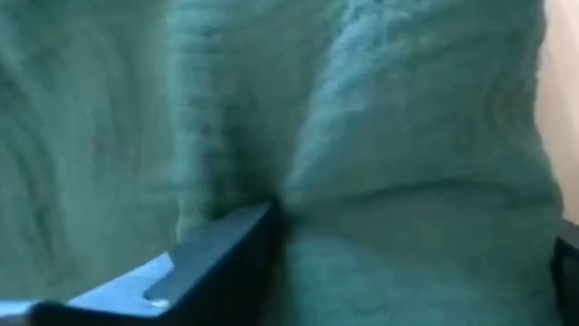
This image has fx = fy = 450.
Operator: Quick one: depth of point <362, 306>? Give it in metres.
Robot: It's about 0.082 m away.
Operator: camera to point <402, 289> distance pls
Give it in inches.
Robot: I'd say 3.1 in.
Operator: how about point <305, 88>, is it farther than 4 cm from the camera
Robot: Yes.
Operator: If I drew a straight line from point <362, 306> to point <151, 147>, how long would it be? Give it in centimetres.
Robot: Looks like 7.9 cm.
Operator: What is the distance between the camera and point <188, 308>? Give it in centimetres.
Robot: Estimated at 6.6 cm.
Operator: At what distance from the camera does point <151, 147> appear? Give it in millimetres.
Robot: 131 mm.
